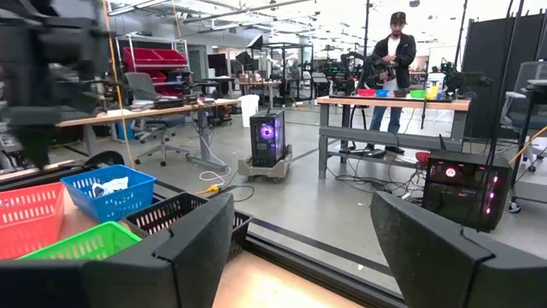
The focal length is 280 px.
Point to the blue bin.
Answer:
(109, 187)

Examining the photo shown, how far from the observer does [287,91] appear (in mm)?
4657

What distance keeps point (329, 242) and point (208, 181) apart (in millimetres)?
1318

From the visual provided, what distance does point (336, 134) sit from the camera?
93.38 inches

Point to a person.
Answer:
[393,60]

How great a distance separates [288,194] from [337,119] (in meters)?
1.030

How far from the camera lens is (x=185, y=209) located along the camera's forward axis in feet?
1.514

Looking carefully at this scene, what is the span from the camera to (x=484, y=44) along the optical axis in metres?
1.517

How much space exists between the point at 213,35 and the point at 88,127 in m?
2.960

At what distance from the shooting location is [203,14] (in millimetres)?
4214

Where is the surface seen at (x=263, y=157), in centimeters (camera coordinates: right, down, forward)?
(-10.2, 2.4, 251.9)

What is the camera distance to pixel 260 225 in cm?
180.9

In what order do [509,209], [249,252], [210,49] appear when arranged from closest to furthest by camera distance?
[249,252]
[509,209]
[210,49]

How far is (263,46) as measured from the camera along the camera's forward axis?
179.36 inches

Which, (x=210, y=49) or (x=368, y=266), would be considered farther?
(x=210, y=49)

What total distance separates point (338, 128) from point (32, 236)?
7.214 feet

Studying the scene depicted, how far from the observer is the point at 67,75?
0.424 meters

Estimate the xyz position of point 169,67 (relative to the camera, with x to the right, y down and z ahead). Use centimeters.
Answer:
(-134.4, -112.4, 351.6)

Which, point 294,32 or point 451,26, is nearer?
point 451,26
